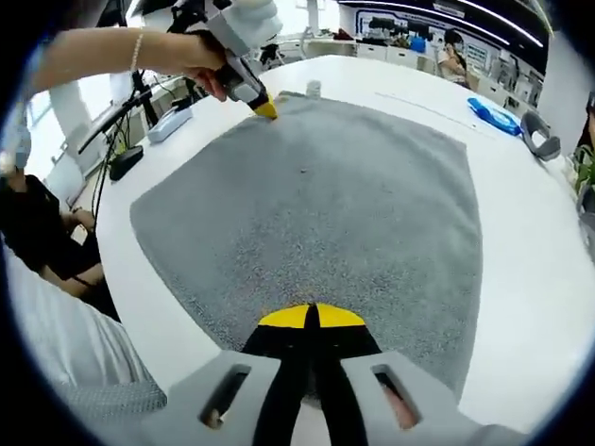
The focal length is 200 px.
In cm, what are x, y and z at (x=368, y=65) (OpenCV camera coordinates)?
(27.4, -62.1, 56.8)

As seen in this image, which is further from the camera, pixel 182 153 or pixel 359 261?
pixel 182 153

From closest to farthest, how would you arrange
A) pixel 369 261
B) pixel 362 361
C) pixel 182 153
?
pixel 362 361, pixel 369 261, pixel 182 153

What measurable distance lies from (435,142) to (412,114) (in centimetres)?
9.7

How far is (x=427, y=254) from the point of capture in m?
0.134

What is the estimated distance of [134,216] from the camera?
20.3 centimetres

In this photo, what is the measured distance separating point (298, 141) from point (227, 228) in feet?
0.468

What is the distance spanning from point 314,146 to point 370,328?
203 millimetres

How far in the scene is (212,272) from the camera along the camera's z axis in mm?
149

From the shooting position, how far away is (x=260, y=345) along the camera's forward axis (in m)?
0.068

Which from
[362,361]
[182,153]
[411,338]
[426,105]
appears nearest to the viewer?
[362,361]

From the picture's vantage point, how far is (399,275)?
0.128m

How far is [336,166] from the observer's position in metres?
0.204

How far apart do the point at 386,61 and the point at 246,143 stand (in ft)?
8.655

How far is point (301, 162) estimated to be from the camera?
0.213m

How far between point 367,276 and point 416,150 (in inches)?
7.28

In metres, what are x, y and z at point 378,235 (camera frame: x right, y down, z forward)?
(0.064, 0.010, 0.150)

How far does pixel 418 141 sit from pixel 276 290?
0.258m

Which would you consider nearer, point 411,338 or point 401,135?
point 411,338

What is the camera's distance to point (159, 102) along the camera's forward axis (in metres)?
1.682

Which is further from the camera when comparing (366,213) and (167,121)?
(167,121)

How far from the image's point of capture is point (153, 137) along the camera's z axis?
0.319m

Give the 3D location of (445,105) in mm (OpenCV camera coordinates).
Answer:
(356, -285, 320)
